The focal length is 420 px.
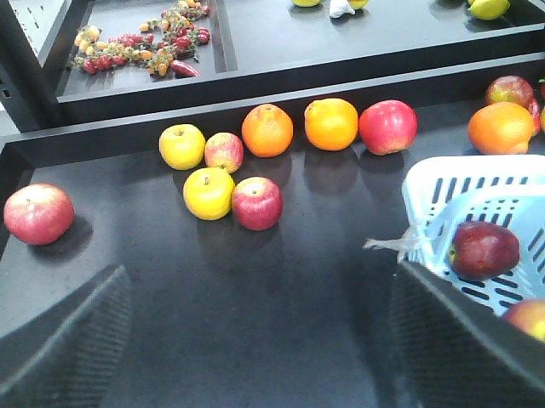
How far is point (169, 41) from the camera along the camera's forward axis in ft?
3.493

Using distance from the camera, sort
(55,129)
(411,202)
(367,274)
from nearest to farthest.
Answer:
(411,202), (367,274), (55,129)

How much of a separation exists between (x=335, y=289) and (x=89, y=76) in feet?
2.615

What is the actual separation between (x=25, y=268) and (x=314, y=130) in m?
0.499

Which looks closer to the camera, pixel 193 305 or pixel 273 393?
pixel 273 393

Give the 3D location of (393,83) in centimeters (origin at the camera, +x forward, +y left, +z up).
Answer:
(77.9, -24.2, 18.7)

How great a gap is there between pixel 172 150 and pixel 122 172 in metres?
0.123

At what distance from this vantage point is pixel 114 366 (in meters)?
0.109

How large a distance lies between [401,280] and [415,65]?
861 mm

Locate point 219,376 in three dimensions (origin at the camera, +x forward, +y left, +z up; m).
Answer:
(0.491, 0.050, -0.223)

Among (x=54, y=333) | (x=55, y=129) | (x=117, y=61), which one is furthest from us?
(x=117, y=61)

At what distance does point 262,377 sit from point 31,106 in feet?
1.992

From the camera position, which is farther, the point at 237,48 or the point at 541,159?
the point at 237,48

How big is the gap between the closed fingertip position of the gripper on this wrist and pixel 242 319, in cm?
44.4

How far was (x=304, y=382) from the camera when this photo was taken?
0.480m

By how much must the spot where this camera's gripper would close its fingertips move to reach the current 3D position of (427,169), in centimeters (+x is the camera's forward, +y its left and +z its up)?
(38.2, -19.6, 4.9)

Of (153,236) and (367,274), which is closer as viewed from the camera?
(367,274)

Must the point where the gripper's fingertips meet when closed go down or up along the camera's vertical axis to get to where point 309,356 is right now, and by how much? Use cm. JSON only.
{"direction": "down", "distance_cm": 17.3}

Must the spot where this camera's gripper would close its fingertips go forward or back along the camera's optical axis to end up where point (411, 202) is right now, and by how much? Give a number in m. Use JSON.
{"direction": "forward", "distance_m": 0.345}

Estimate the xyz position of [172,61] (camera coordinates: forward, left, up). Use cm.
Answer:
(101.0, 21.5, 29.6)

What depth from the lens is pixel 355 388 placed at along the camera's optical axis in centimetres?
47.2

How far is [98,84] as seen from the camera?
995 millimetres

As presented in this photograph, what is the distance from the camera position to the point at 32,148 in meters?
0.764

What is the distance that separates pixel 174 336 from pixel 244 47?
75.8 centimetres

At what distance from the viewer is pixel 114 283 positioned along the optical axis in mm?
106

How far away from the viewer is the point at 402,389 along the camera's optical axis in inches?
18.41

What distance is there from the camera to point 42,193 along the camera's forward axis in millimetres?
628
